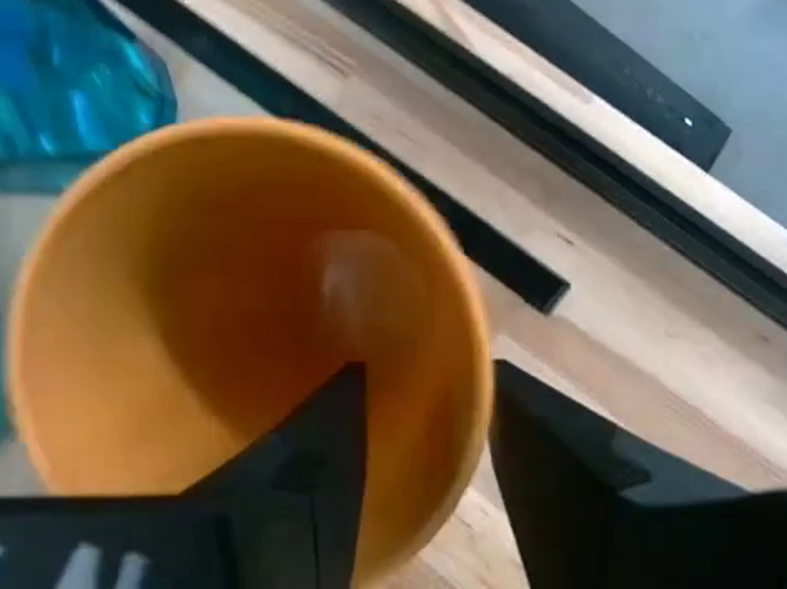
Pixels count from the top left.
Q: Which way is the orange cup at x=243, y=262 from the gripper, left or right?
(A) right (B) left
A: (B) left
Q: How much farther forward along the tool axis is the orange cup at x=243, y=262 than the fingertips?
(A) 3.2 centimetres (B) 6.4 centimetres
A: (A) 3.2 centimetres
